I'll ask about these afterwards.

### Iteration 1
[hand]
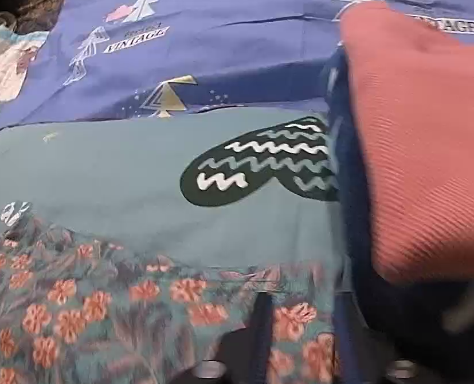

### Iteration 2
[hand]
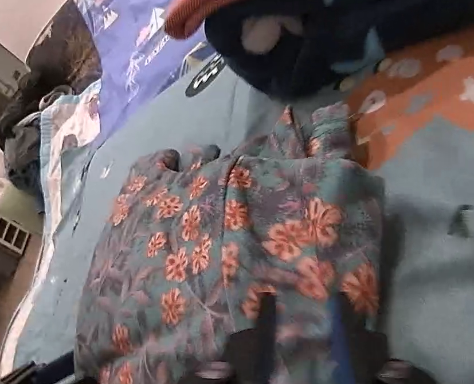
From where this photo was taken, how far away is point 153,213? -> about 235 mm
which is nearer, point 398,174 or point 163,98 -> point 398,174
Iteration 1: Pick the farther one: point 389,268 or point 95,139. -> point 95,139
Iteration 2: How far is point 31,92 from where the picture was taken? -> about 1285 mm
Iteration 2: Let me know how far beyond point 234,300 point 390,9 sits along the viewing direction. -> about 49 mm
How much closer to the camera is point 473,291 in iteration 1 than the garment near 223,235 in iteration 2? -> 59 mm
